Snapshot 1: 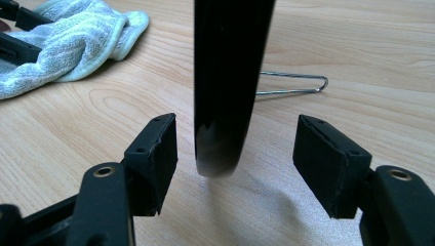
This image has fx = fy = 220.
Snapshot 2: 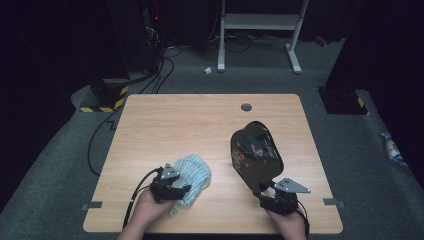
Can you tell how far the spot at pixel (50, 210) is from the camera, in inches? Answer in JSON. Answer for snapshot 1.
{"value_in": 2.4}

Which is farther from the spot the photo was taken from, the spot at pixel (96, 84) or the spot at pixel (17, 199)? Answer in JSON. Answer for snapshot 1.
{"value": "spot at pixel (96, 84)"}

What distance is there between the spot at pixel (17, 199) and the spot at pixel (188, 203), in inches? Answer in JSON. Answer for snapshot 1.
{"value_in": 4.2}

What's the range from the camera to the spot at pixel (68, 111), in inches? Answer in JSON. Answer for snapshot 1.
{"value_in": 7.3}

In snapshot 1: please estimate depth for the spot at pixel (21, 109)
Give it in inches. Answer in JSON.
{"value_in": 7.7}

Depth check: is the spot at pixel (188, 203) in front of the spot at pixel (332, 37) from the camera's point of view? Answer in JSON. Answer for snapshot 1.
{"value": true}

